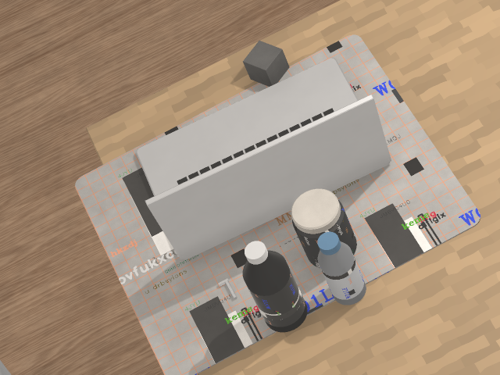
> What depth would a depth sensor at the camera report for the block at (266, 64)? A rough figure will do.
about 9 feet
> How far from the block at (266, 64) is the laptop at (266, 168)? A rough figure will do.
about 1 foot
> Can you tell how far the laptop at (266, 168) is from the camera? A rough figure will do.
about 8 feet
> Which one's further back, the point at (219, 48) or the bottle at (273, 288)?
the point at (219, 48)
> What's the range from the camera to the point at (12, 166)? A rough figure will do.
about 14 feet
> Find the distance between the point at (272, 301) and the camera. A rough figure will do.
about 8 feet
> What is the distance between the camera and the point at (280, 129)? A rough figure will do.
about 9 feet
